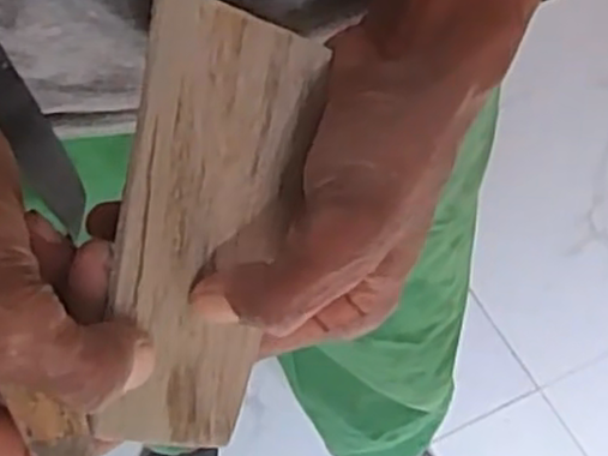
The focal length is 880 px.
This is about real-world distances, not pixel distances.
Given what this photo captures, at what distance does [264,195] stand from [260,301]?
0.05 meters

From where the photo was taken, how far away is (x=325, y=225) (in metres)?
0.29

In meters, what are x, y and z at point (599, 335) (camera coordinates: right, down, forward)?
(0.446, 0.165, 1.413)

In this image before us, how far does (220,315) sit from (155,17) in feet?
0.33

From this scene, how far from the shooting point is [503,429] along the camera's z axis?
1.32m

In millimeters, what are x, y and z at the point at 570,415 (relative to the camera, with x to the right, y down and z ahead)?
(386, 277, 1350)

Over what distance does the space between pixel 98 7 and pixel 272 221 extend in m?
0.12

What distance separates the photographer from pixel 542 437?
1326 millimetres

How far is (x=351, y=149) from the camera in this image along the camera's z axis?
29.8 centimetres

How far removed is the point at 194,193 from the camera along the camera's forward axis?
0.30 m

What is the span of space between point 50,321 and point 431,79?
154 millimetres

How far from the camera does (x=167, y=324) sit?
299mm

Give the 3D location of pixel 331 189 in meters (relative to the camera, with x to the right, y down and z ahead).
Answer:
(0.008, -0.013, 0.294)

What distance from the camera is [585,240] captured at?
1.48 meters

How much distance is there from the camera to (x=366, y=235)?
0.933ft

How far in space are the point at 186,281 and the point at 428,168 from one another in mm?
91

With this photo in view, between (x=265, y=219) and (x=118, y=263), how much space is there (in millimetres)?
64

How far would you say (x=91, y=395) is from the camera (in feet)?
0.83
